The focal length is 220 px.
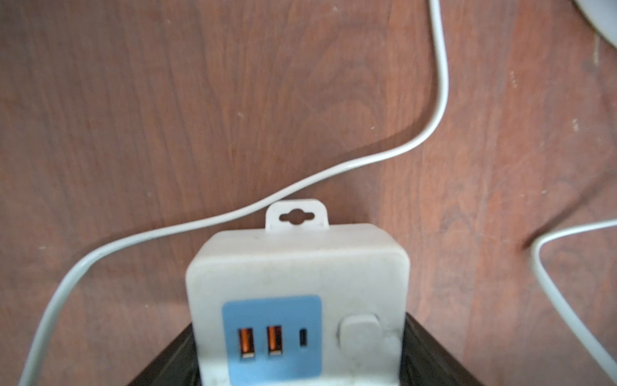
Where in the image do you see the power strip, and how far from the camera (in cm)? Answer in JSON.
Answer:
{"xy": [297, 264], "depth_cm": 6.6}

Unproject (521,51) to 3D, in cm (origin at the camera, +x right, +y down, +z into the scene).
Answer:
(9.4, -5.9, 9.3)

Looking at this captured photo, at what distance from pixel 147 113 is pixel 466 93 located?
133mm

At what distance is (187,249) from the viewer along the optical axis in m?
0.096

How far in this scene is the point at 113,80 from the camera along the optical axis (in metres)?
0.080

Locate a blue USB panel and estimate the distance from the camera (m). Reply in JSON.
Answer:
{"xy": [272, 310], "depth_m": 0.067}

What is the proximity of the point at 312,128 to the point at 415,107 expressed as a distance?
0.151ft

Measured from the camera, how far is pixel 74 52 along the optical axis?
77mm

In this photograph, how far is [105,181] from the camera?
0.087 metres

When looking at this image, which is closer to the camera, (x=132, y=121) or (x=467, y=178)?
(x=132, y=121)

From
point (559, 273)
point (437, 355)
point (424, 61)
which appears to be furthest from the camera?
point (559, 273)

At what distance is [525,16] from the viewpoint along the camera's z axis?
0.090 metres

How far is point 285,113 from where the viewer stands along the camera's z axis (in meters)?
0.088

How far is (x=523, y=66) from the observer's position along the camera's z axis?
0.311ft

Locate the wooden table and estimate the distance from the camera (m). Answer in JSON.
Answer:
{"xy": [167, 100], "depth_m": 0.083}

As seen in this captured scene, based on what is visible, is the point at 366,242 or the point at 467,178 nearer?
the point at 366,242

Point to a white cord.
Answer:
[333,170]

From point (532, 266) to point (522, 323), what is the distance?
0.119 ft

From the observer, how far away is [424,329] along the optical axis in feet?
0.265

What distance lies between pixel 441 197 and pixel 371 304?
0.064 meters

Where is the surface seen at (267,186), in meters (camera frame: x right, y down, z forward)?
(-0.017, -0.004, 0.094)
